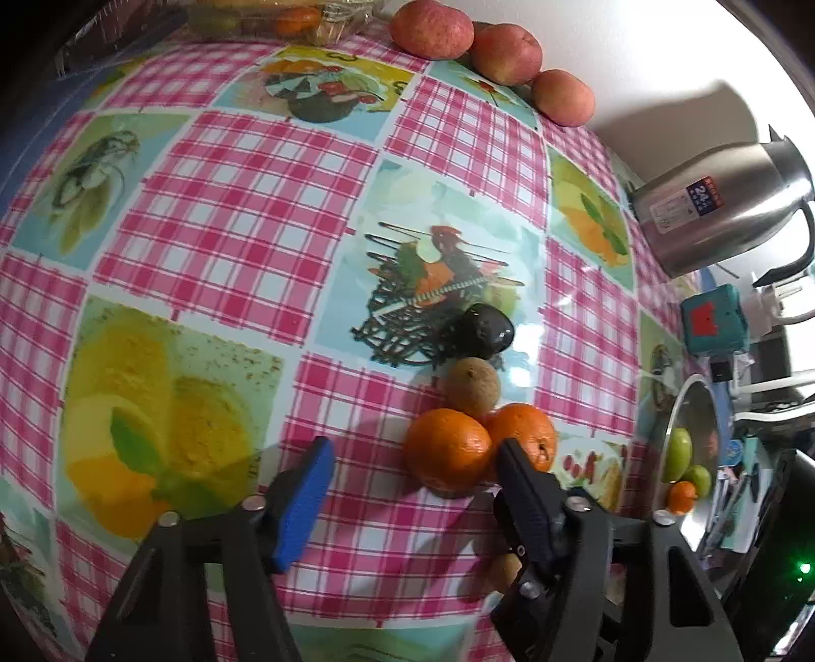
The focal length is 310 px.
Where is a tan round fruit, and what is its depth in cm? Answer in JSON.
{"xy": [473, 386], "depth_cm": 13.1}
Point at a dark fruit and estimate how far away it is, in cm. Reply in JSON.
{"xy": [482, 331], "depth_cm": 13.9}
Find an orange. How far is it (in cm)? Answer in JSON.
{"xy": [449, 448], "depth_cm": 10.9}
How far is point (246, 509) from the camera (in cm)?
6.8
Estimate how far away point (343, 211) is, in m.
0.142
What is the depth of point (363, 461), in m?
0.129
